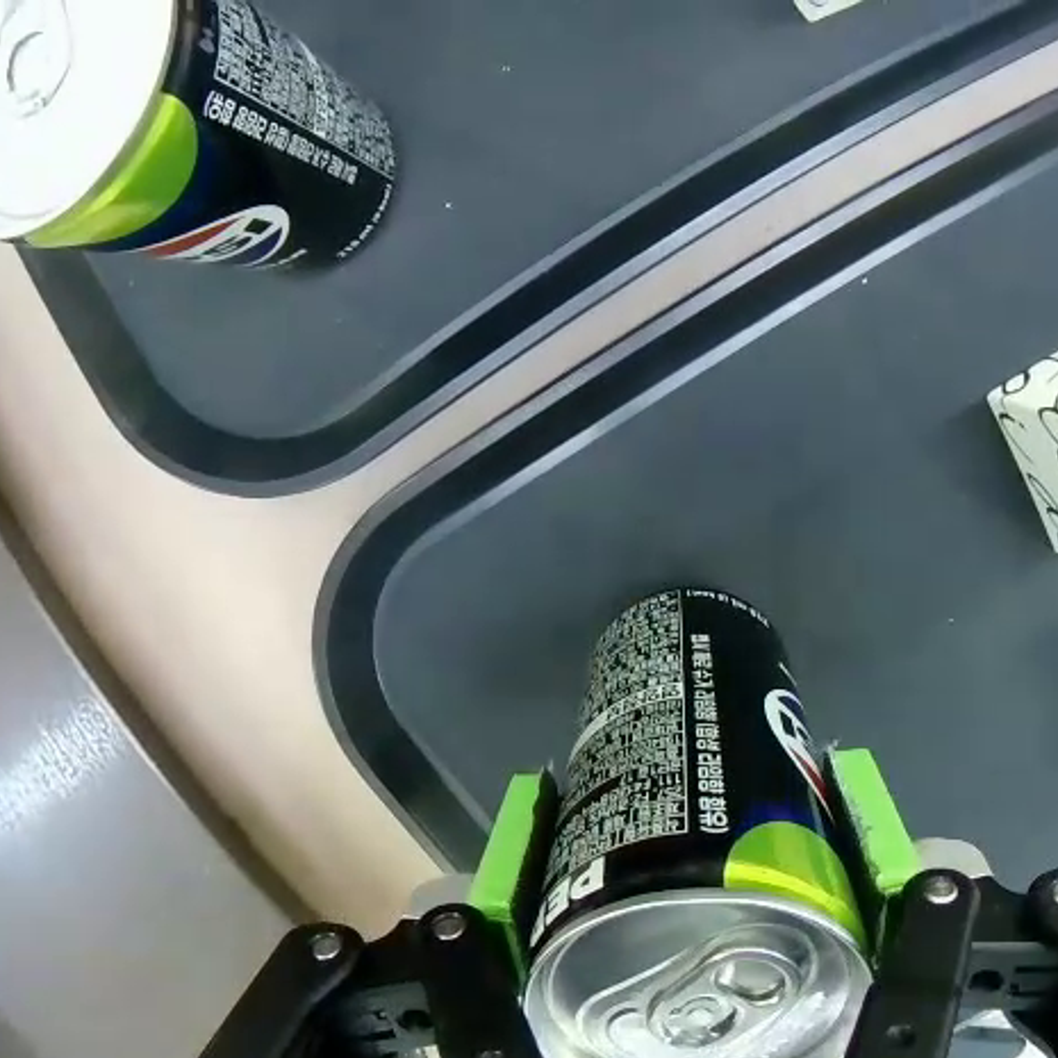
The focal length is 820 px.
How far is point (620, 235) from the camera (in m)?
0.192
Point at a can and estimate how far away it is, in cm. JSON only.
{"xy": [699, 927], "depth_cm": 10.0}
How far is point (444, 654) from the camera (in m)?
0.217
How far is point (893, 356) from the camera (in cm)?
20.6
